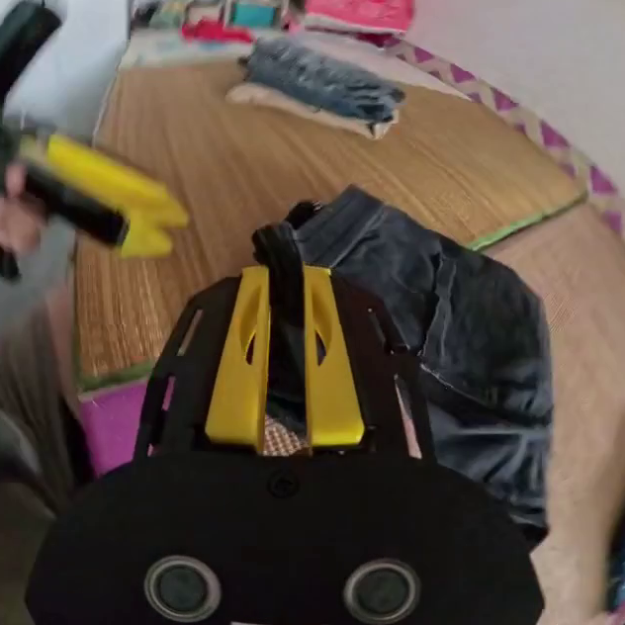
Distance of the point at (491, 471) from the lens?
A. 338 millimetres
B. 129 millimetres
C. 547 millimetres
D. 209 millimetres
A.
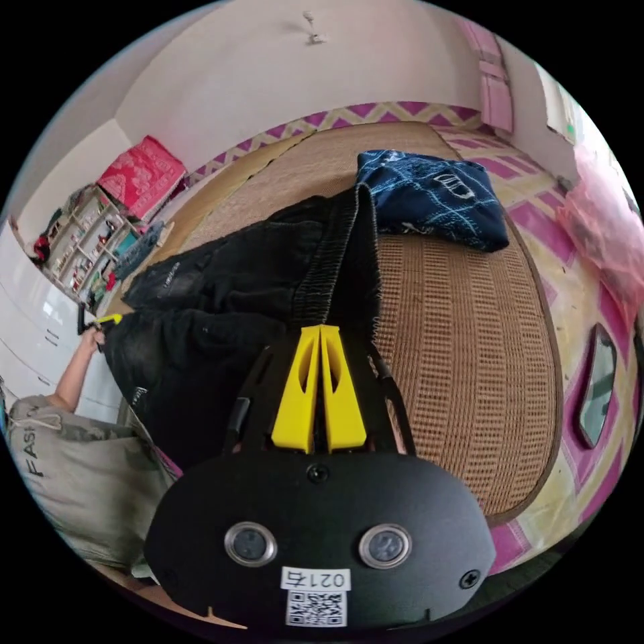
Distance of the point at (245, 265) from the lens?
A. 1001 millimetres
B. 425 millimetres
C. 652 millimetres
B.
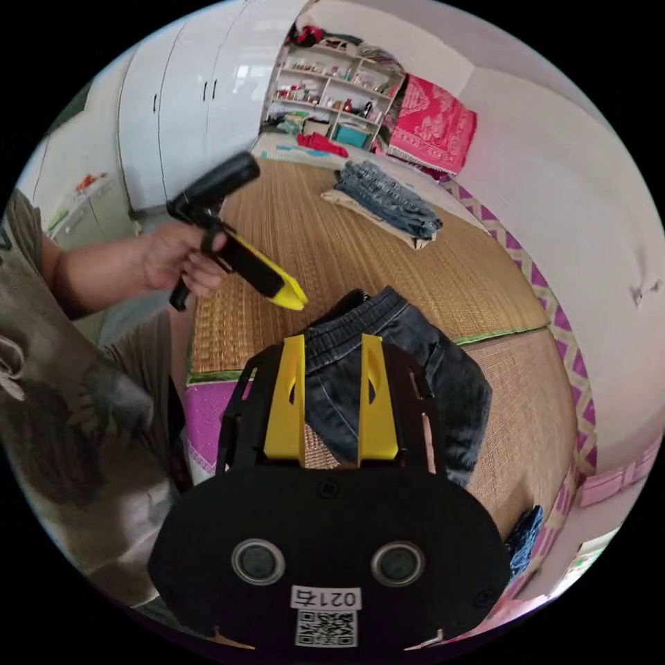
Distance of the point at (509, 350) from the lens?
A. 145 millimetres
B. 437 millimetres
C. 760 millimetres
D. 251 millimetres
C.
